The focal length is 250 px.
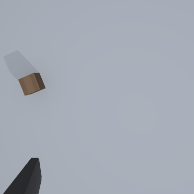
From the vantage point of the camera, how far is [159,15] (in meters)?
0.294

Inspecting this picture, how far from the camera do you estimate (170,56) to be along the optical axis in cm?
29.7

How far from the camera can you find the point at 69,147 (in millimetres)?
322

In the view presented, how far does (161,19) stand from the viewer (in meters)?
0.294

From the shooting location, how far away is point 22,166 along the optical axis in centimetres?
33.2

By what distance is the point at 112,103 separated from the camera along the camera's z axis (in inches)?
12.22

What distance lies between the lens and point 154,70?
30.1 cm

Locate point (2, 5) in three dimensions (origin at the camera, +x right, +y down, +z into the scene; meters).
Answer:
(-0.122, -0.119, 0.313)

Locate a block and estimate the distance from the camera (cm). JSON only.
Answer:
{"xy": [32, 83], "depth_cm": 29.7}

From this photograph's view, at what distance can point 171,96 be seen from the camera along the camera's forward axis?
0.302 metres

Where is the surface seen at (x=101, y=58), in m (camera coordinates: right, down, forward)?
(0.006, -0.048, 0.306)
